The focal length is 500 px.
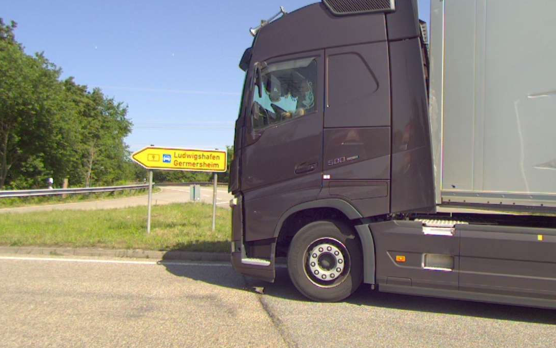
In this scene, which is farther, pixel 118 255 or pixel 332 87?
pixel 118 255

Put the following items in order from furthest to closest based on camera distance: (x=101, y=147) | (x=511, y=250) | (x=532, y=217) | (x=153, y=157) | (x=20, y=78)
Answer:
(x=101, y=147) > (x=20, y=78) > (x=153, y=157) > (x=532, y=217) > (x=511, y=250)

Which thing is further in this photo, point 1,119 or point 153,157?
point 1,119

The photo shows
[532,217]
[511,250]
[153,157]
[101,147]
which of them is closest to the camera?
[511,250]

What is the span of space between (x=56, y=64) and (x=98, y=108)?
51309mm

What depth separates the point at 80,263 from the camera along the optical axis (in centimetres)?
829

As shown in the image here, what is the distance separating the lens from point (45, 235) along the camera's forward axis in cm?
1008

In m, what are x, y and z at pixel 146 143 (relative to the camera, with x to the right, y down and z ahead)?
(-3.08, -0.69, 12.04)

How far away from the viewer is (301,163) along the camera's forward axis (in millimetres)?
6395

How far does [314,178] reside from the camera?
6318mm

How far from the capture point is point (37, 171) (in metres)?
34.9

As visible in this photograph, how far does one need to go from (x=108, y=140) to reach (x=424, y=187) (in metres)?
68.3

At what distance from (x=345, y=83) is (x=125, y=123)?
77.6m

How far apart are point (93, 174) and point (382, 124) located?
66.9 m

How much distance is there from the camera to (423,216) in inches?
260

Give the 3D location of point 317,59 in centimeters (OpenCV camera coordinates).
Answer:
(51, -138, 637)

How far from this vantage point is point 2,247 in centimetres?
944

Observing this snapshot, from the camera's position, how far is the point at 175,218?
14.0 m

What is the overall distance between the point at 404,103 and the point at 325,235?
1.80 meters

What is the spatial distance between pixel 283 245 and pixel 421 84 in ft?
8.62

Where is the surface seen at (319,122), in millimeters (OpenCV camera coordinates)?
(526, -614, 6353)

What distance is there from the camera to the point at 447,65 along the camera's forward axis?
6557 millimetres

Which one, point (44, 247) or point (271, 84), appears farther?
point (44, 247)
